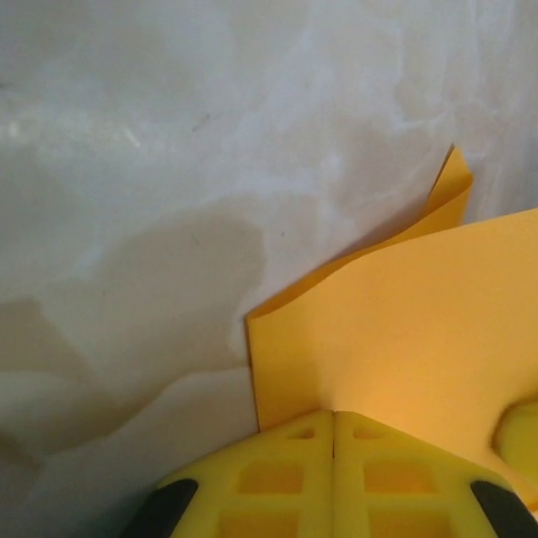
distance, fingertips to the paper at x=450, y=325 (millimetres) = 35
